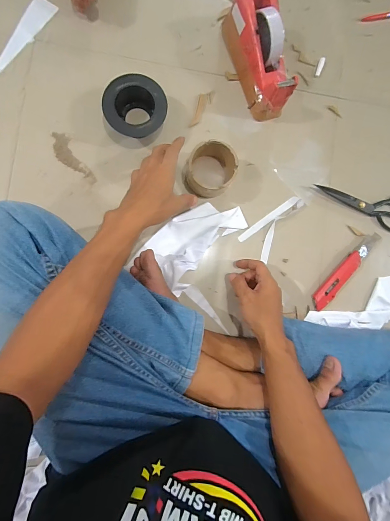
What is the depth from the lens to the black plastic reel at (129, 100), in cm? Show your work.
Opposite edges: (101, 105), (167, 105)
True span across the view ≈ 11.9 cm
Span in the image = 167 − 101 = 66 px
Focal length ≈ 280 px
Distance = focal length × true span ÷ span in the image = 280 × 11.9 ÷ 66 = 50.5 cm
